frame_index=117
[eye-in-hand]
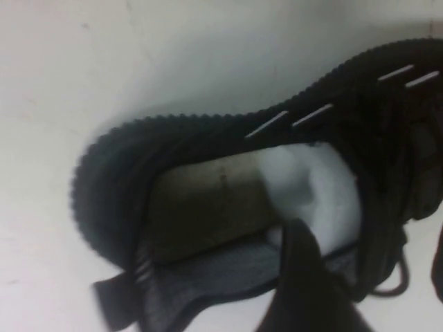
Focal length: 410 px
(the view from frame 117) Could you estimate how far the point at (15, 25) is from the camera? 15.3 cm
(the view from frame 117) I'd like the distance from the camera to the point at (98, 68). 16.4 cm
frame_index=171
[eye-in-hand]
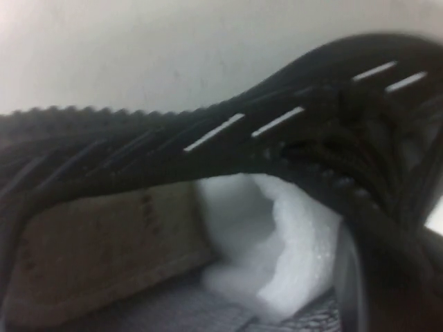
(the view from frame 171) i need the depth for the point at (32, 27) 16.2 cm
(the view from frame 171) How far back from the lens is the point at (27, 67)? 16.4 cm
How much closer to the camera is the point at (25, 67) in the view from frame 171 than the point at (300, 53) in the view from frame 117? 2.6 cm
